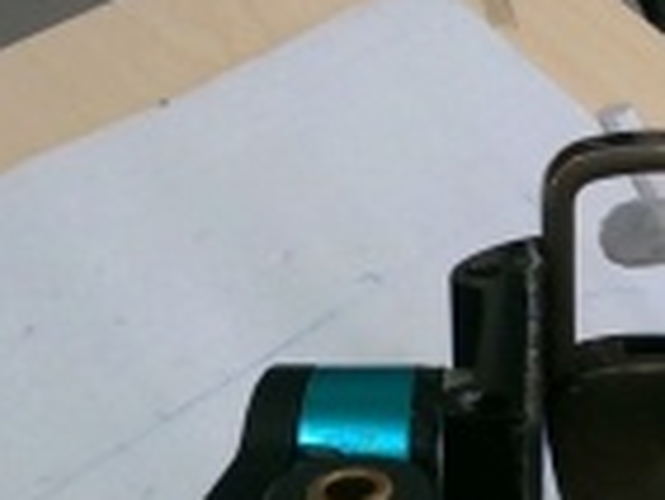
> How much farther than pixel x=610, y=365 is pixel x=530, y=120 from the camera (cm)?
Looks like 31.7 centimetres.
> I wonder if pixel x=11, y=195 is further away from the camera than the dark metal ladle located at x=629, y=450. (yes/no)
yes
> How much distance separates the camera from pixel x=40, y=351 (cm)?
That's 37.5 centimetres.
